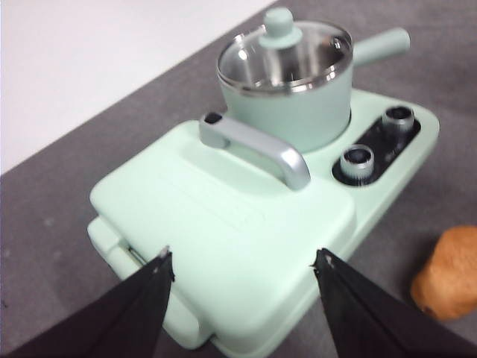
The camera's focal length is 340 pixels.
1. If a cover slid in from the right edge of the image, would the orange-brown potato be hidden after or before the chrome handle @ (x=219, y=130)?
before
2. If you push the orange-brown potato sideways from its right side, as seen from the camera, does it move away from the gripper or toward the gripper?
toward the gripper
